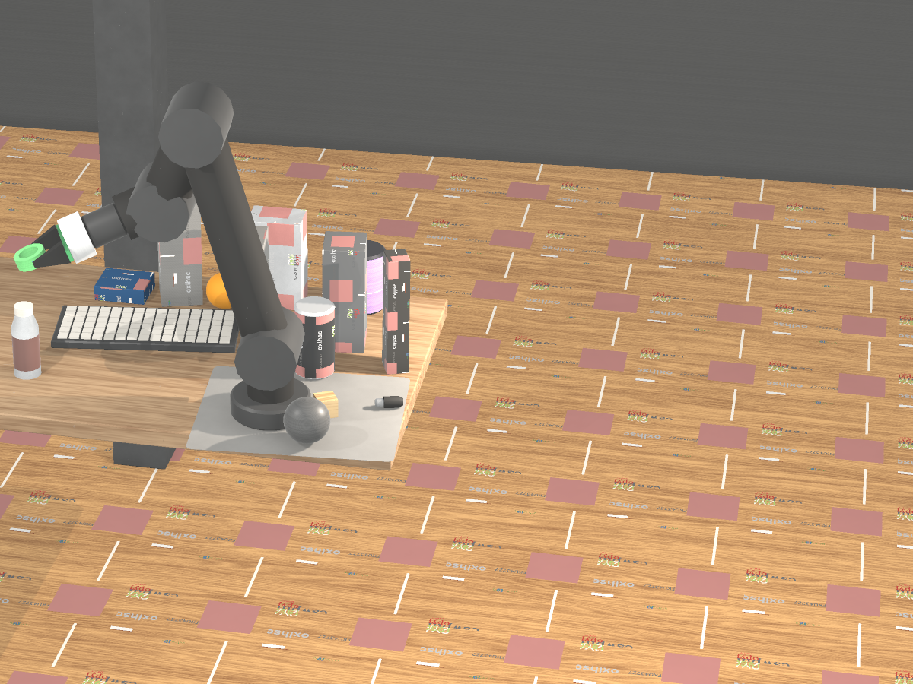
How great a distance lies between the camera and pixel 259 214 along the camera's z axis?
4188 mm

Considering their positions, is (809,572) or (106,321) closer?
(106,321)

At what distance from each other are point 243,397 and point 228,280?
209 mm

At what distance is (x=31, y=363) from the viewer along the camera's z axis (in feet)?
13.08

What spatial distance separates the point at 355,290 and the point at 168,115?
0.54 meters

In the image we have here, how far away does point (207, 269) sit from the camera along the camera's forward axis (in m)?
6.28

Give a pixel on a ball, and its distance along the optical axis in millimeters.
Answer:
(306, 419), 3796 millimeters

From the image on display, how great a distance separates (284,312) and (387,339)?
0.21m

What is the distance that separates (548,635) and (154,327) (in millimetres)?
1190

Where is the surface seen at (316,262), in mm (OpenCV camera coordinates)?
(-356, -201, 6326)

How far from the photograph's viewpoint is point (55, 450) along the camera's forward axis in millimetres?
5475

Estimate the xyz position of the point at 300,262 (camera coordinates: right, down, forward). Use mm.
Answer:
(-262, -133, 4187)

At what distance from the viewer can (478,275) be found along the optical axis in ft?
20.62

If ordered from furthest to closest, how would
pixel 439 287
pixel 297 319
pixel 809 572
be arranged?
pixel 439 287 → pixel 809 572 → pixel 297 319

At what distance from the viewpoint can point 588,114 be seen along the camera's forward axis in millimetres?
6818

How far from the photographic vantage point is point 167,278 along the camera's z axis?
4207mm

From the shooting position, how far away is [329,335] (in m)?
3.99

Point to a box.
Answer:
[124, 286]

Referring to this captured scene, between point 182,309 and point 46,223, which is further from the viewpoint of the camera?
point 46,223
